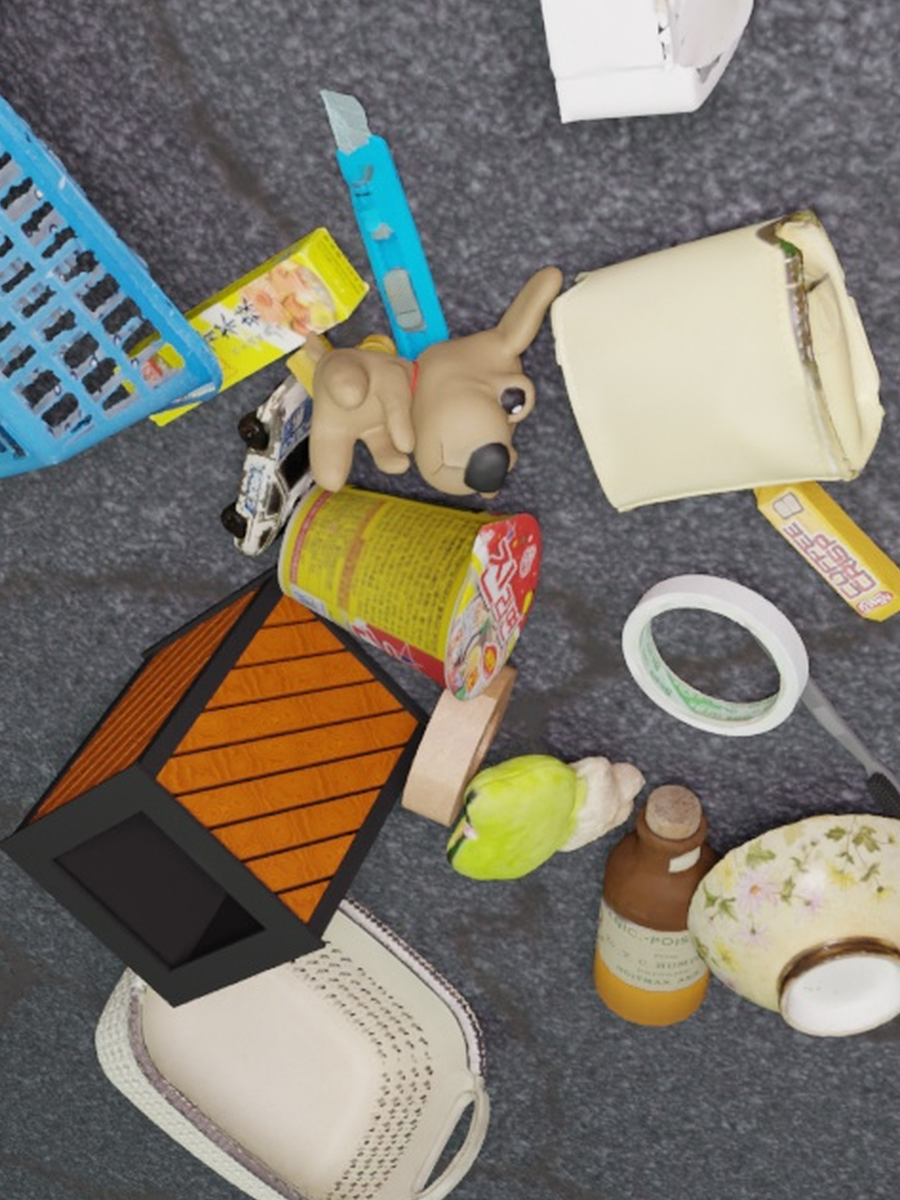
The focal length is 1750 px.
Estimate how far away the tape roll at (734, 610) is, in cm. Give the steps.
Edge pixels: (623, 654), (807, 654)
Physical size: about 9.4 cm
Size in pixels = 807 - 623 = 184 px
Depth = focal length * physical size / size in pixels = 1750 * 9.4 / 184 = 89.4 cm
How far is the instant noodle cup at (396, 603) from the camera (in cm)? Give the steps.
Edge pixels: (277, 567), (531, 606)
Physical size: about 13.3 cm
Size in pixels = sqrt((531 - 277)^2 + (606 - 567)^2) = 257 px
Depth = focal length * physical size / size in pixels = 1750 * 13.3 / 257 = 90.6 cm
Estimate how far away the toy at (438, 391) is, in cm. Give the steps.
Edge pixels: (307, 386), (535, 386)
Physical size: about 10.6 cm
Size in pixels = 535 - 307 = 228 px
Depth = focal length * physical size / size in pixels = 1750 * 10.6 / 228 = 81.4 cm
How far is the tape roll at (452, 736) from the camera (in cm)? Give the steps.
Edge pixels: (509, 666), (436, 824)
Physical size: about 9.5 cm
Size in pixels = sqrt((509 - 436)^2 + (824 - 666)^2) = 174 px
Depth = focal length * physical size / size in pixels = 1750 * 9.5 / 174 = 95.5 cm
